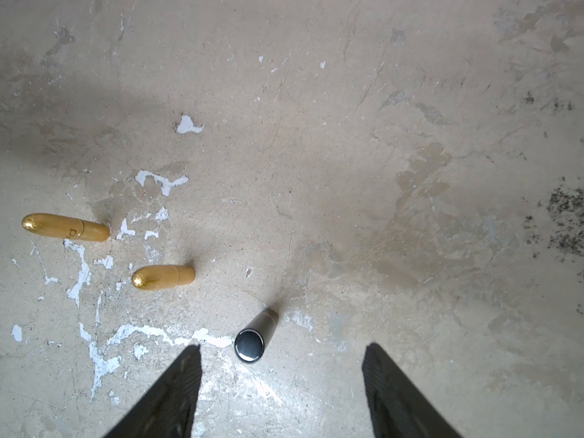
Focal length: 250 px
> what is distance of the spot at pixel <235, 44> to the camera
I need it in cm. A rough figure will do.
around 29 centimetres
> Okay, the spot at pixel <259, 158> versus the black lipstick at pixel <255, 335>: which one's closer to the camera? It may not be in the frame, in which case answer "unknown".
the black lipstick at pixel <255, 335>
